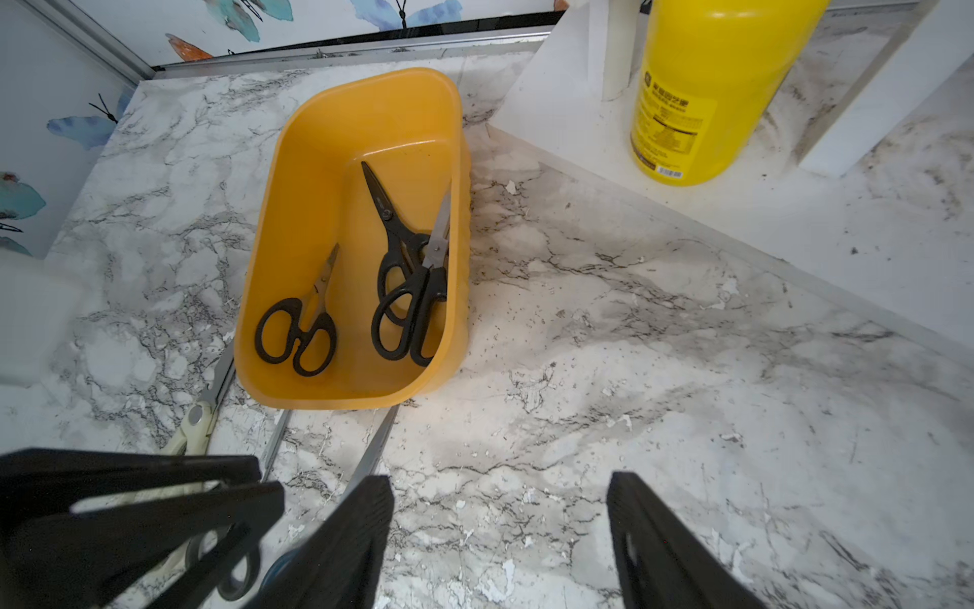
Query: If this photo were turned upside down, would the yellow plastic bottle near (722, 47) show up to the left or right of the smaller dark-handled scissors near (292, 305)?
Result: left
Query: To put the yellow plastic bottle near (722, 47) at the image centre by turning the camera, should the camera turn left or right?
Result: right
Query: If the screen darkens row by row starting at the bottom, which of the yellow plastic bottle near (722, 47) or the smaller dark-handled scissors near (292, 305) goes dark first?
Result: the smaller dark-handled scissors
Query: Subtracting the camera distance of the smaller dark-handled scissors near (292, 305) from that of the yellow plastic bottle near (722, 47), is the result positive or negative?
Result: negative
